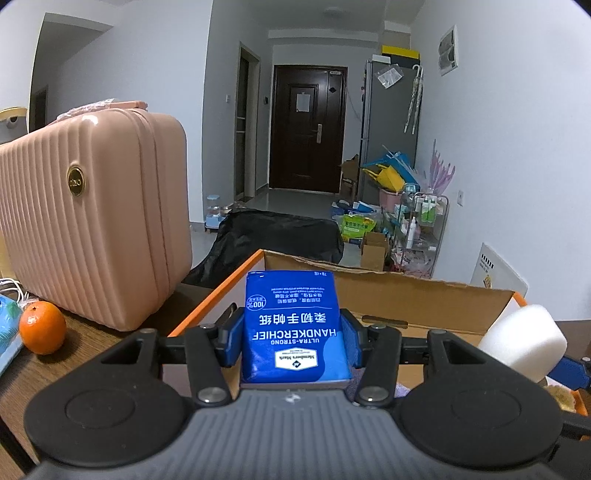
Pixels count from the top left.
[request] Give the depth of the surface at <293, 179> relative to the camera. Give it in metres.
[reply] 4.575 metres
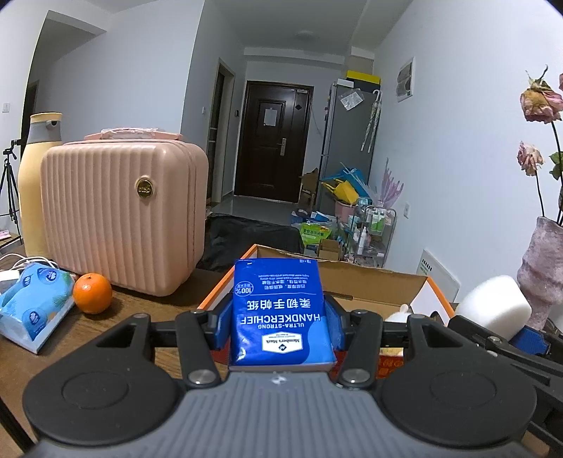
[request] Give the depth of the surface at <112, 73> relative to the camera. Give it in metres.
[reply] 2.141 metres
